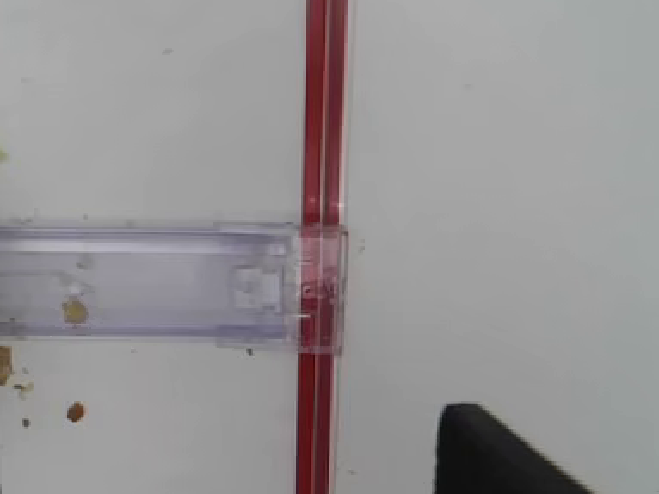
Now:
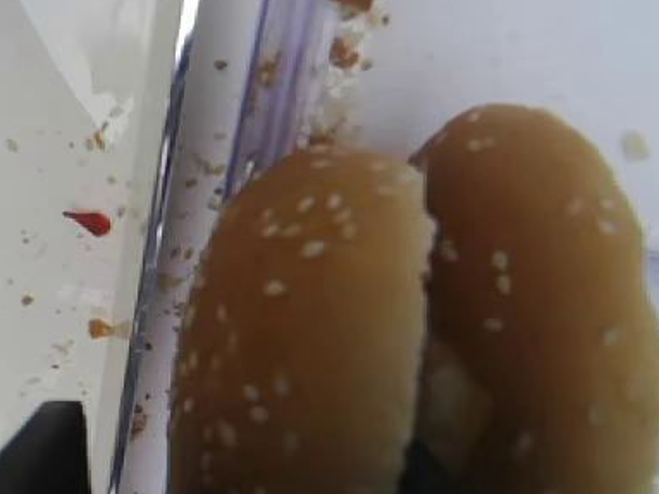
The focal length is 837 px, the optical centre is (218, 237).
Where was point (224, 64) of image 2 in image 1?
out of view
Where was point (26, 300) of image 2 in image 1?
out of view
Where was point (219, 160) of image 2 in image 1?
out of view
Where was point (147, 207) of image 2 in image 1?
out of view
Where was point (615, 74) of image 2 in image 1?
out of view
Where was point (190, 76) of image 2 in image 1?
out of view
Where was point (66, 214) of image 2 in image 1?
out of view
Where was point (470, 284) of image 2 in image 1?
out of view
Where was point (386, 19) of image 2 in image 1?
out of view
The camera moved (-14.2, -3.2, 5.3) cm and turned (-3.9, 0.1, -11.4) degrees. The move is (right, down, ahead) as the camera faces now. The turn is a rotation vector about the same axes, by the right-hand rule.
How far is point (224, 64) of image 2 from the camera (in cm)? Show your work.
Same point in image 1: out of view, so can't triangulate
Depth by eye ≈ 17.8 cm
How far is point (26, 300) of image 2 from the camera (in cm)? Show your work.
Same point in image 1: out of view, so can't triangulate
Depth by eye ≈ 20.5 cm
